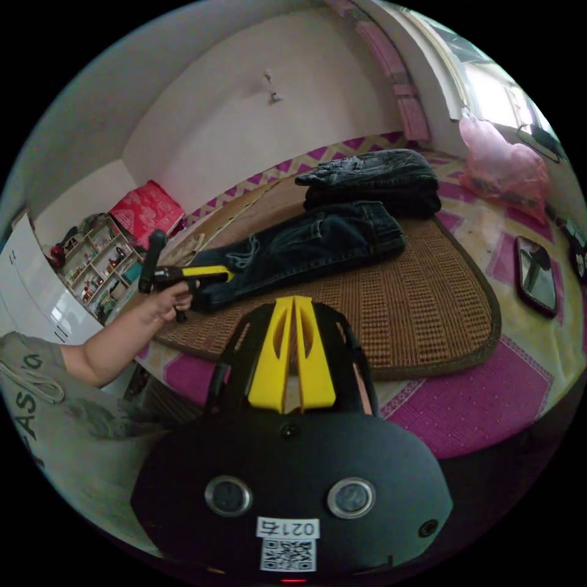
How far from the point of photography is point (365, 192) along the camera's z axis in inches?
16.51

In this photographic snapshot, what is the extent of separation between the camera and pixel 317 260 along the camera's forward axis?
0.346 meters

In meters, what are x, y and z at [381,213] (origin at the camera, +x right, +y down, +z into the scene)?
(0.199, -0.196, 0.343)

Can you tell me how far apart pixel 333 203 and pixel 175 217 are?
3399mm

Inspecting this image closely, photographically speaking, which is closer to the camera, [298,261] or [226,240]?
[298,261]

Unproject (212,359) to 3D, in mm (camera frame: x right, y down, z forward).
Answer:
(-182, 134, 341)

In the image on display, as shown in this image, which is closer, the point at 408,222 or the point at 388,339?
the point at 388,339

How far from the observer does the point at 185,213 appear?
8.918 feet

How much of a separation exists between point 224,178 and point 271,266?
2.631m

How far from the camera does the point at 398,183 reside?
35.0cm

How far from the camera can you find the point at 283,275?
373 mm

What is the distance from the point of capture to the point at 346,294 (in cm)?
30.3

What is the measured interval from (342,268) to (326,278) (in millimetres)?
39

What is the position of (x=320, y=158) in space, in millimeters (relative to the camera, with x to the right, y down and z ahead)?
(294, -1652, 1648)

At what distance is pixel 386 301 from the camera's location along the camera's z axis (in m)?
0.258

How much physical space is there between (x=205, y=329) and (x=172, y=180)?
342.7 centimetres

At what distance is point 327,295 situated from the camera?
12.58 inches

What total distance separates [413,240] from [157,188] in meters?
3.964

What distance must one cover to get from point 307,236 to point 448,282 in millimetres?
301

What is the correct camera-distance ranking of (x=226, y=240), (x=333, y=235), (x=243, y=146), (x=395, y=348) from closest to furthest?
1. (x=395, y=348)
2. (x=333, y=235)
3. (x=226, y=240)
4. (x=243, y=146)

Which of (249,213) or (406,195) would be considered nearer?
(406,195)

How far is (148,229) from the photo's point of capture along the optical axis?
7.395ft

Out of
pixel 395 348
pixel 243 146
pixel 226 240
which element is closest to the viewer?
pixel 395 348
